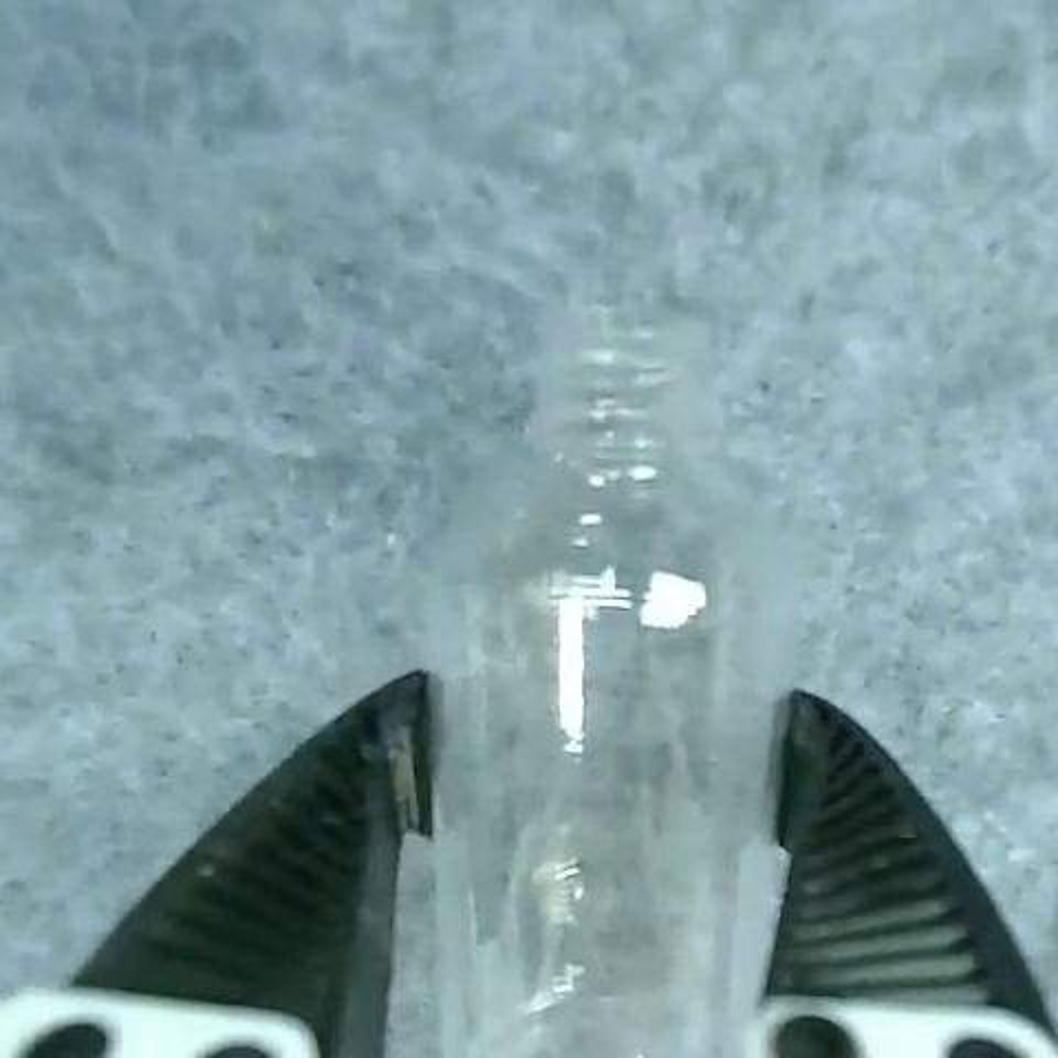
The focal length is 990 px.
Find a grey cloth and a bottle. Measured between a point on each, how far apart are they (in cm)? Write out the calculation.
Grey cloth: at (206, 270), depth ≈ 11.5 cm
Bottle: at (613, 651), depth ≈ 12.4 cm
Difference across the image ≈ 6.6 cm
Depth difference = 12.4 − 11.5 = 0.9 cm
Total distance = √(difference across the image² + depth difference²) = √(6.6² + 0.9²) = 6.7 cm
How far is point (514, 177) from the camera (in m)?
0.111
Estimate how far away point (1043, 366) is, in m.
0.119
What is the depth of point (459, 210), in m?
0.113
